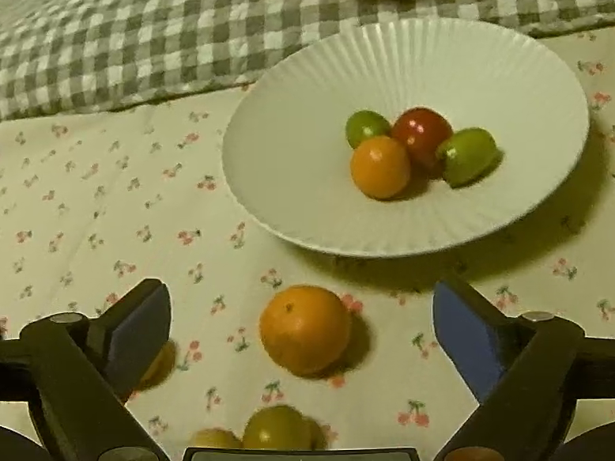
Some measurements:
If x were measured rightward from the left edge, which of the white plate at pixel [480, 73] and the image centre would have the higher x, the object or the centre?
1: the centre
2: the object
2
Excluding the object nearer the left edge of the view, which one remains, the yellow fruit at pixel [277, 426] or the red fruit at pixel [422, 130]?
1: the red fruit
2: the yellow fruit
1
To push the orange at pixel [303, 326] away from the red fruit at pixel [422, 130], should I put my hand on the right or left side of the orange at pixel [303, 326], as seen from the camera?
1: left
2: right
2
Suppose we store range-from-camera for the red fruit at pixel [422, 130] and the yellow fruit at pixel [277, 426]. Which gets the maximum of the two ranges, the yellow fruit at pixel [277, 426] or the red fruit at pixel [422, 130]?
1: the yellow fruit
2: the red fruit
2
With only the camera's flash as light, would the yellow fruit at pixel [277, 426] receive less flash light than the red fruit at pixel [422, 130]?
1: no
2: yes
1
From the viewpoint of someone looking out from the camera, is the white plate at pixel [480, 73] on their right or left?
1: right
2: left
1
